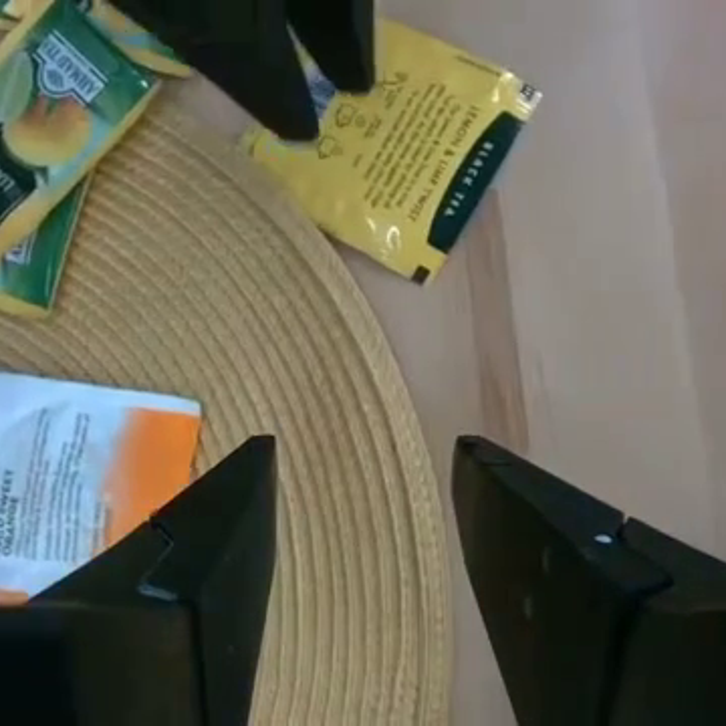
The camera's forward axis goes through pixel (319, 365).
Prompt: Quick one: the yellow sachet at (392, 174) relative to the gripper fingertips, in cm, axes x right, y down, z forward?
Response: (1.3, -7.4, 8.5)

